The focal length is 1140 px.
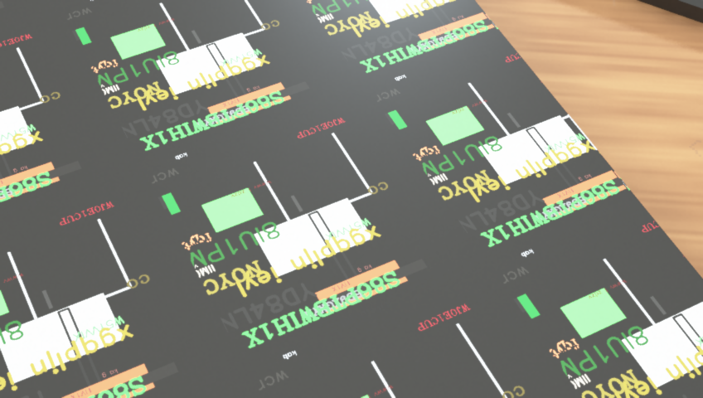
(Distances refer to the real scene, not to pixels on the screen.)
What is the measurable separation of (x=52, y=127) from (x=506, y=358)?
0.416ft

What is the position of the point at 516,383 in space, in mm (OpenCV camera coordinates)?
(36, 40, 250)

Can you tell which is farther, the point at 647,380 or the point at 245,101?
the point at 245,101

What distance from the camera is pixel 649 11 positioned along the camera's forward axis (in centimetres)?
34.3

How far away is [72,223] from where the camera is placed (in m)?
0.270

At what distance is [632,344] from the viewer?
257mm

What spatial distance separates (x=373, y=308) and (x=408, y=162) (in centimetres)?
4.4

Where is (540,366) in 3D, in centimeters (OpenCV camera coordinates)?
(4.2, 3.7, 25.3)

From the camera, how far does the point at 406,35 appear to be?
31.3 centimetres

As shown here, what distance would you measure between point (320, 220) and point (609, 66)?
107 millimetres

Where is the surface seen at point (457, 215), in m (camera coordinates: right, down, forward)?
(0.026, 0.004, 0.277)

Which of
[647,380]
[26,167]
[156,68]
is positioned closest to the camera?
[647,380]

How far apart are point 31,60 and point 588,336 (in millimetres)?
160

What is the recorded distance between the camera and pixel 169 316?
25.6 centimetres

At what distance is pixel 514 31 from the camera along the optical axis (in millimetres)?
335

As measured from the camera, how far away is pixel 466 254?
0.885ft

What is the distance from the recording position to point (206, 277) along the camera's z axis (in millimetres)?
263

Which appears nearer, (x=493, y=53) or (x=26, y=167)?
(x=26, y=167)

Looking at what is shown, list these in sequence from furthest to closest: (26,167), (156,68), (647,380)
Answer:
(156,68) > (26,167) > (647,380)

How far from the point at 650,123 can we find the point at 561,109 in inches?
1.27

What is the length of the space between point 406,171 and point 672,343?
0.249 feet

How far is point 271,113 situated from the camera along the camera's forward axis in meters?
0.294

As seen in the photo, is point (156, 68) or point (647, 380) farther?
point (156, 68)
